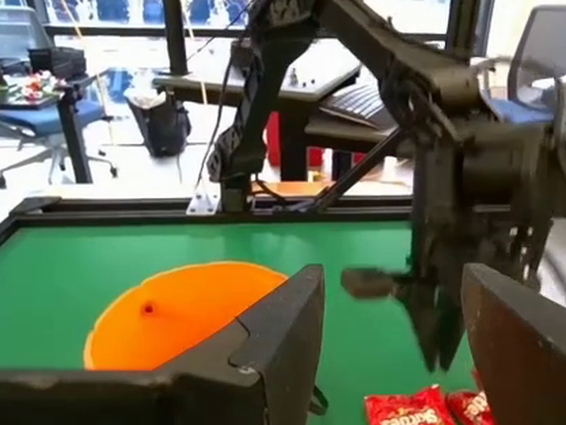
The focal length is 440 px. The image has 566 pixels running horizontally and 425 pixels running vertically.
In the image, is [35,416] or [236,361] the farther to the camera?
[236,361]

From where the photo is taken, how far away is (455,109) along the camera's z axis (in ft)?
1.151

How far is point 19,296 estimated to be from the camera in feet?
2.072

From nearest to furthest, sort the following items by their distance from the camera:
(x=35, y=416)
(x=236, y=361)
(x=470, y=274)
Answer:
1. (x=35, y=416)
2. (x=236, y=361)
3. (x=470, y=274)

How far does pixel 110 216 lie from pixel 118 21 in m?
2.892

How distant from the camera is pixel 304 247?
71.2 cm

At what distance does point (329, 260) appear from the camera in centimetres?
68.2

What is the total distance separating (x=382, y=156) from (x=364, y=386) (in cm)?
39.4

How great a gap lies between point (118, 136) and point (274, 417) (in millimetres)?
3771

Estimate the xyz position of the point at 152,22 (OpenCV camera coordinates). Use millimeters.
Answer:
(-900, -1334, 3198)

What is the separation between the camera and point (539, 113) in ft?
8.060

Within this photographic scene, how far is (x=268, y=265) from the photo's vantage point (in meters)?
0.674

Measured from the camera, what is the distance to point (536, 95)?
2.521 meters

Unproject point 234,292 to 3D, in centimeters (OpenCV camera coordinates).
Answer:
(-4.4, 7.4, 41.7)

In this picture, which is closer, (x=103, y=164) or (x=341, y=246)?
(x=341, y=246)

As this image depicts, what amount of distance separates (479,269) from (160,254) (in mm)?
661

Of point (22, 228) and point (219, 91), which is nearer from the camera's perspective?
point (22, 228)

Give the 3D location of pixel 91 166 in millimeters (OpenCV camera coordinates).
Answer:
(-1277, -313, 3153)

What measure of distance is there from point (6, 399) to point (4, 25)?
3.472m

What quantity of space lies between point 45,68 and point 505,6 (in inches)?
113.47

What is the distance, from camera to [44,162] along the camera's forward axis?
10.084 ft

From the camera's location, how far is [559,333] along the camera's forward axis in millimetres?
63

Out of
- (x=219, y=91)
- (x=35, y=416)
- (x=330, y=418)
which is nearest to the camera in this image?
(x=35, y=416)
